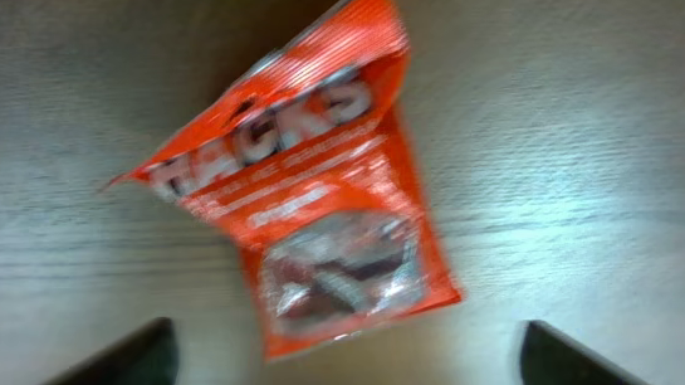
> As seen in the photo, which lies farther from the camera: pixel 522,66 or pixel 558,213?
Pixel 558,213 is more distant.
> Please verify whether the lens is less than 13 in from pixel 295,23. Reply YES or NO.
YES.
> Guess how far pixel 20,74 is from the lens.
About 7 in.
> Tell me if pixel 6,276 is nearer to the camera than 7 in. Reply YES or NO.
NO.
